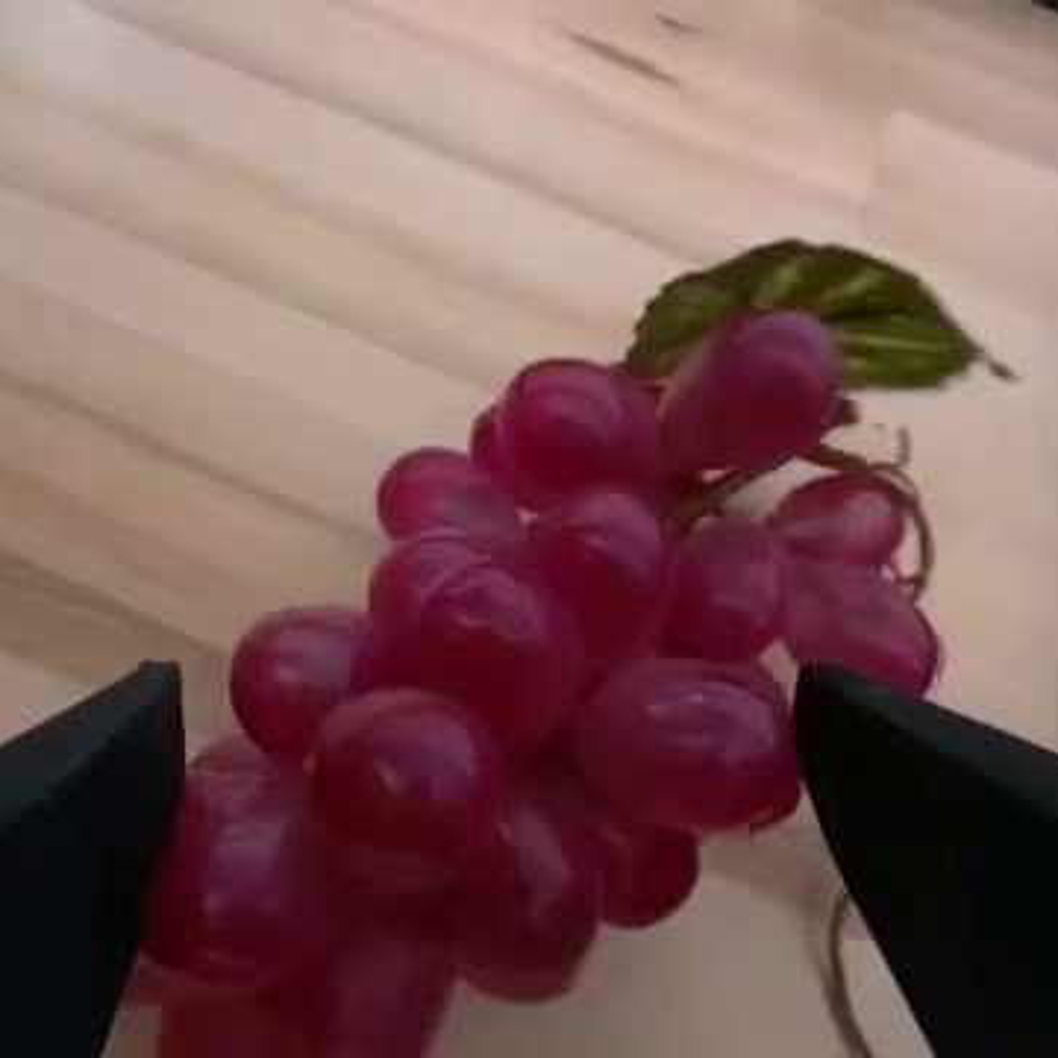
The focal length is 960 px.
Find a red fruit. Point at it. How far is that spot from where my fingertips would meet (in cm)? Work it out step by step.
Where the fingertips would meet: pixel (513, 699), depth ~ 10.9 cm
Red fruit: pixel (404, 759), depth ~ 9.0 cm
Forward = object depth - fingertip depth = 9.0 - 10.9 = -1.9 cm
Right of the fingertips ~ -1.2 cm
Down from the fingertips ~ 0.2 cm
Total distance = sqrt(forward**2 + right**2 + down**2) = sqrt((-1.9)**2 + (-1.2)**2 + 0.2**2) = 2.3 cm
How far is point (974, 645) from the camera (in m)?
0.163
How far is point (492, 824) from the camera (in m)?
0.095
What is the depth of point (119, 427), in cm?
16.4
